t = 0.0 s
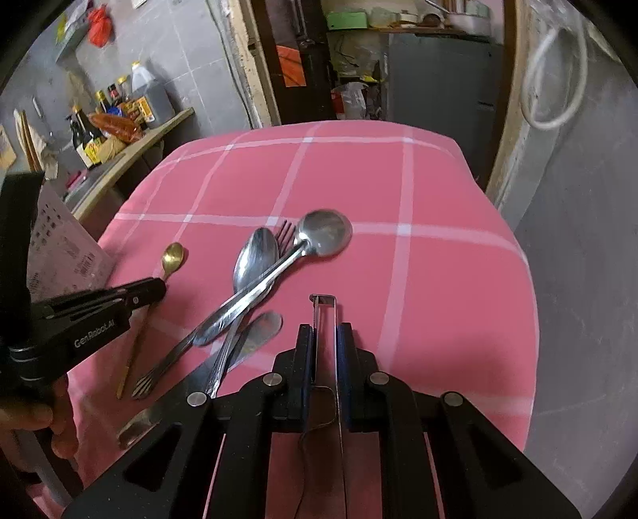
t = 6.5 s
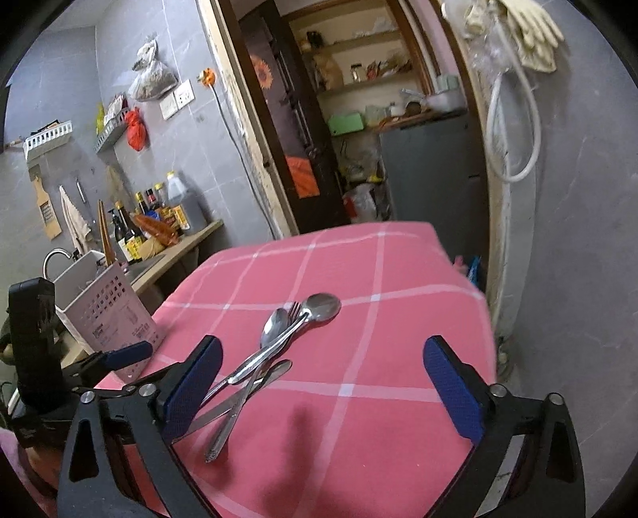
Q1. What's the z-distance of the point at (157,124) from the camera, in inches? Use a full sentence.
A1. From the viewpoint of this photo, the point at (157,124) is 26.3 in away.

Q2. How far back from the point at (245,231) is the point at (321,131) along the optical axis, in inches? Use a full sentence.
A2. Compared with the point at (245,231), the point at (321,131) is farther from the lens by 22.4 in.

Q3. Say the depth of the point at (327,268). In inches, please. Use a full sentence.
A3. The distance between the camera and the point at (327,268) comes out to 11.7 in.

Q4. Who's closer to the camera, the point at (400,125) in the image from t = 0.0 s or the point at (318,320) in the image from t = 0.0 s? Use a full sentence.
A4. Measured from the camera, the closer of the point at (400,125) in the image from t = 0.0 s and the point at (318,320) in the image from t = 0.0 s is the point at (318,320) in the image from t = 0.0 s.

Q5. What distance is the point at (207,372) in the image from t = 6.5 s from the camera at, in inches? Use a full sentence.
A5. The point at (207,372) in the image from t = 6.5 s lies at roughly 3.5 in from the camera.

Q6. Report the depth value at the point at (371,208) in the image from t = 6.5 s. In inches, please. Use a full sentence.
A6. The z-distance from the camera to the point at (371,208) in the image from t = 6.5 s is 61.5 in.

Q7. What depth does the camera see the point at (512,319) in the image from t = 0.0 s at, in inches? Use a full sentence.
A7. The image puts the point at (512,319) in the image from t = 0.0 s at a depth of 4.2 in.

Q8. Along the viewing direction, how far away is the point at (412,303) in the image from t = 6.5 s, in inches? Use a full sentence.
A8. The point at (412,303) in the image from t = 6.5 s is at a depth of 8.1 in.

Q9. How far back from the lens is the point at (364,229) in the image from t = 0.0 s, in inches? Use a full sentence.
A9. The depth of the point at (364,229) in the image from t = 0.0 s is 6.5 in.

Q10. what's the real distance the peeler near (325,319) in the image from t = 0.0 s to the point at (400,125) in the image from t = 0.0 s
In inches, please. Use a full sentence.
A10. The peeler near (325,319) in the image from t = 0.0 s and the point at (400,125) in the image from t = 0.0 s are 8.6 in apart.

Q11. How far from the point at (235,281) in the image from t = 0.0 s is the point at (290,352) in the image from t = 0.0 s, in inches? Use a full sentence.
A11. In the real scene, the point at (290,352) in the image from t = 0.0 s and the point at (235,281) in the image from t = 0.0 s are separated by 3.0 in, point to point.

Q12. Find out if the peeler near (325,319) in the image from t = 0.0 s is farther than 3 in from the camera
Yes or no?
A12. yes

